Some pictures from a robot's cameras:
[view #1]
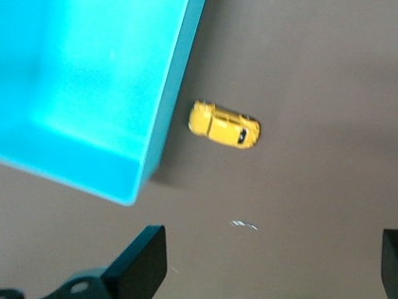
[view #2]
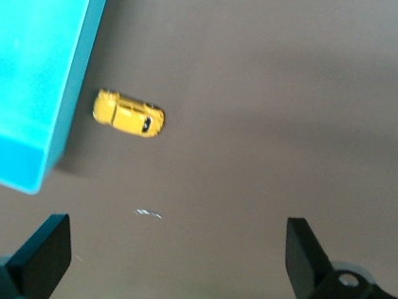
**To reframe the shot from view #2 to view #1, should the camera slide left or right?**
Left.

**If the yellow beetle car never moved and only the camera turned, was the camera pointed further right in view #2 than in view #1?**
Yes.

